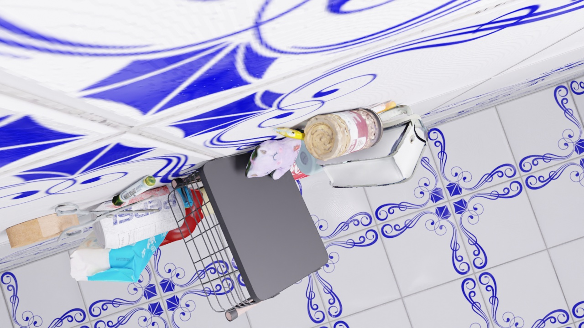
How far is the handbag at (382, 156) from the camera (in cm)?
65.6
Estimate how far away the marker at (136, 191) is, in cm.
58.4
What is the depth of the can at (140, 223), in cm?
70.5
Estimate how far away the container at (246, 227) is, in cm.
66.0
